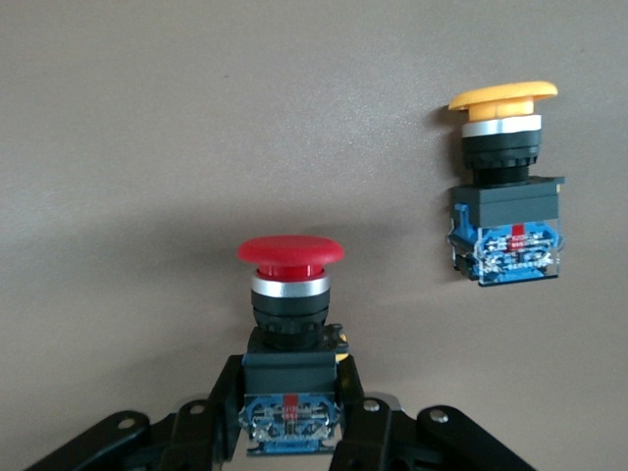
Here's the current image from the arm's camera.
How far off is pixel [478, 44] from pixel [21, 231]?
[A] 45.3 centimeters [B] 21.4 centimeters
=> B
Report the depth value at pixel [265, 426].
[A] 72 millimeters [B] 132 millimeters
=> B
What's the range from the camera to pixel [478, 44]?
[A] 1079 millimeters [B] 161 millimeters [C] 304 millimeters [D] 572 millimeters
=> B
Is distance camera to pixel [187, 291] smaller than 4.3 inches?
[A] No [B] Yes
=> A
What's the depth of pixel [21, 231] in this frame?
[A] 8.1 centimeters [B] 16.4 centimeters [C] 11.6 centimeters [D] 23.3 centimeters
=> B
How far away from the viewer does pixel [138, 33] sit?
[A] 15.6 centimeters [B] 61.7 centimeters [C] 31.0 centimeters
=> A
